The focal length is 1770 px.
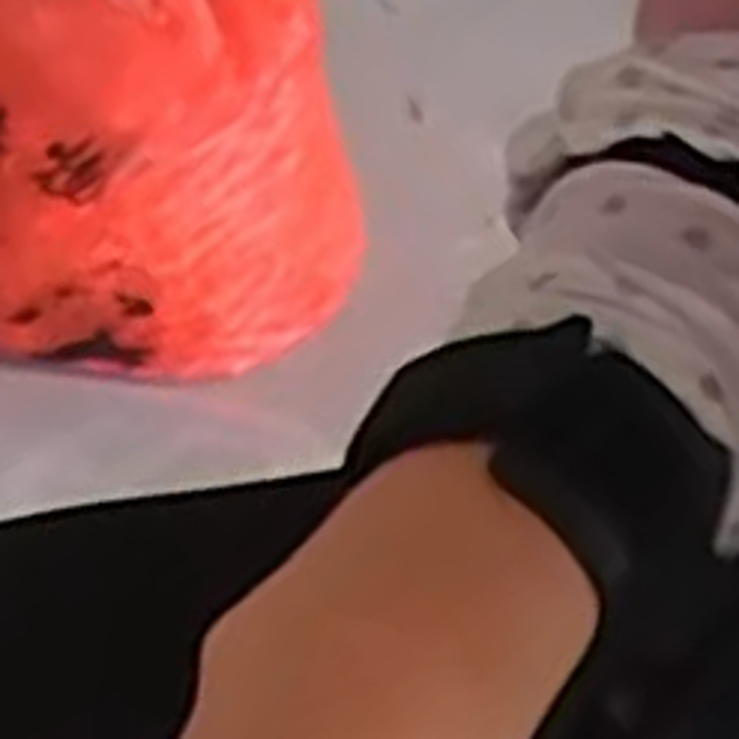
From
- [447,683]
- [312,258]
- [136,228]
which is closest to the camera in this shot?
[447,683]

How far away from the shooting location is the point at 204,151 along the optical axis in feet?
3.703

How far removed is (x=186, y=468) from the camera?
0.863m

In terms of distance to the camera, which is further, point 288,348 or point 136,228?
point 288,348

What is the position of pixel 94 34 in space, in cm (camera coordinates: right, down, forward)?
(-17.1, -20.9, 108.6)

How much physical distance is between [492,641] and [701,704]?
0.156 ft

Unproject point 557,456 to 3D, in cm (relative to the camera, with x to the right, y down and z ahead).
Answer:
(3.0, 1.4, 29.0)

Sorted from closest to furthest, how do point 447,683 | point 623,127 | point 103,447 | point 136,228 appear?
point 447,683
point 623,127
point 103,447
point 136,228

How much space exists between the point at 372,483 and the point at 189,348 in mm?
913

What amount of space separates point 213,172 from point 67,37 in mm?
132

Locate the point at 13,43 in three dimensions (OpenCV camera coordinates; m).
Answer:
(-0.220, -0.203, 1.078)

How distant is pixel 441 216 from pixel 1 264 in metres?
0.396

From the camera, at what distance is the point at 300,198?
1.229 meters

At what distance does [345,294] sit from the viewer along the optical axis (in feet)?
4.225

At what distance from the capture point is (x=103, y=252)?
3.727ft

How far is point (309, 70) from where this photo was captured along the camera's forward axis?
1.193 meters

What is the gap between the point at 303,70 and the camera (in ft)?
3.889

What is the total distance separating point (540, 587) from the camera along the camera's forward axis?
0.925ft

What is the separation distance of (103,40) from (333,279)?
10.94 inches

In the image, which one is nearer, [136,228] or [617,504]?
[617,504]

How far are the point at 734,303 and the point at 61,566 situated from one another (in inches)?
7.10

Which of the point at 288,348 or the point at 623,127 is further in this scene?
the point at 288,348

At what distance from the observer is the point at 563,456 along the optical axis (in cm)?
29.1
